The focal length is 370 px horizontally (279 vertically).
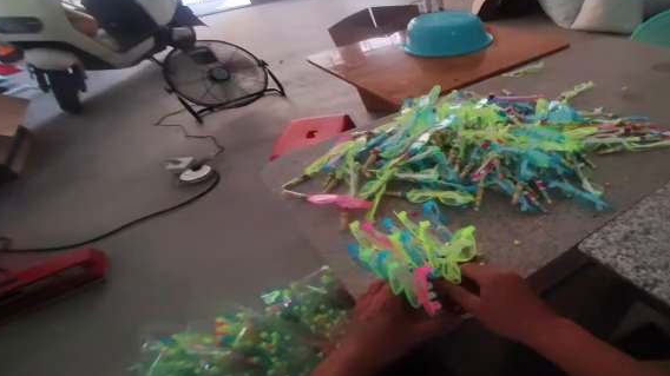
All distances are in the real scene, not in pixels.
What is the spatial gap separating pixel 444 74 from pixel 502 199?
2.235 ft

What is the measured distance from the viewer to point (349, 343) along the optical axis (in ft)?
1.509

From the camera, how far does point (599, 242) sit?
1.565ft

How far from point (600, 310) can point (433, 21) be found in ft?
4.176

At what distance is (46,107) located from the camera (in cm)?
302.0

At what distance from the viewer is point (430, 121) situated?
28.36 inches

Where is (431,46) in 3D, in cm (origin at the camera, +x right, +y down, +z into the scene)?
(31.0, -63.1, 119.1)

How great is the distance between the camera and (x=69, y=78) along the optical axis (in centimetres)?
285.9

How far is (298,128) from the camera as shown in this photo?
4.623ft

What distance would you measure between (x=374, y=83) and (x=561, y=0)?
86.67 inches

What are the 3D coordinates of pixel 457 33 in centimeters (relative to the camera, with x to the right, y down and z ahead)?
(39.1, -68.7, 115.3)

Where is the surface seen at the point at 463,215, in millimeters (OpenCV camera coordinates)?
(212, 63, 610)

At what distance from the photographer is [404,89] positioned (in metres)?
1.068

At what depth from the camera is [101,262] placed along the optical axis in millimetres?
1558

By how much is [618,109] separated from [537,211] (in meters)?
0.459

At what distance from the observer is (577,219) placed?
523 mm
